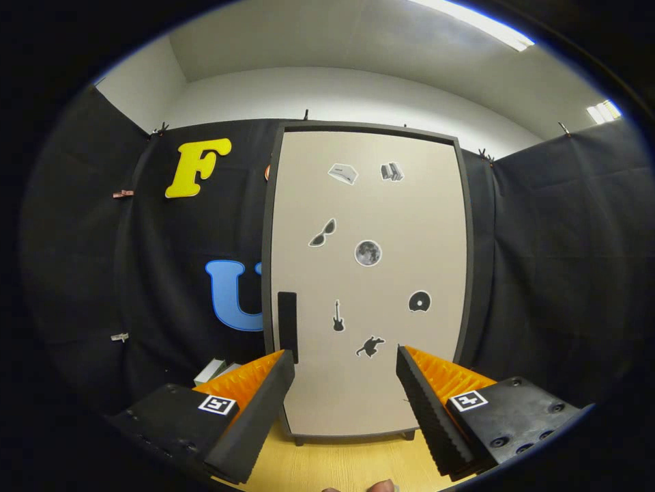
Say which is more distant from the camera: pixel x=453, y=393 or pixel x=474, y=339.
pixel x=474, y=339
Ranking pixel x=404, y=397 and pixel x=500, y=257 by distance from the camera, which comes out farther?
pixel x=500, y=257
Tell me the distance from the viewpoint to pixel x=194, y=134. I need it in centimetres. No need to be exact. Digits only.
83
how far is pixel x=474, y=339 from pixel x=453, y=393 in real life
I need it in centimetres. No need to be exact. Digits only.
122
What depth would a depth sensor at the camera report for pixel x=497, y=190, in centimetres? No need to be exact. Digits only.
91
Is the separation between pixel x=234, y=104 and the camera under 45 cm? Return a boolean.
False
How far does pixel x=497, y=190 sit from pixel x=404, y=397, in centimetres? No need to be exact. Digits only.
118
Estimate, in the real 3D scene, the distance from pixel x=194, y=134 to pixel x=234, y=104. I need it in centimetres. No need to be exact. Digits only.
42
